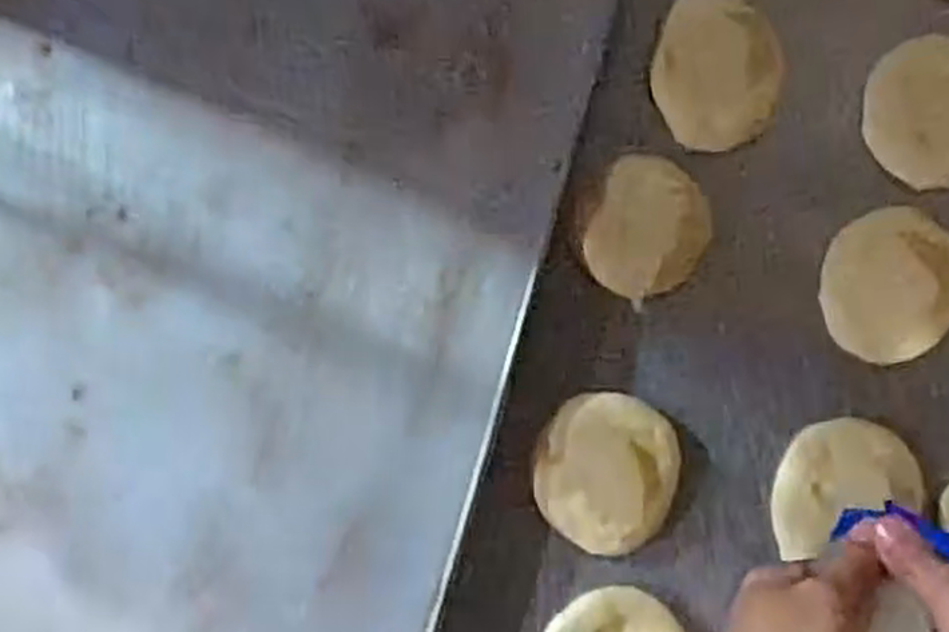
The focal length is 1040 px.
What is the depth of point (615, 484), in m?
0.512
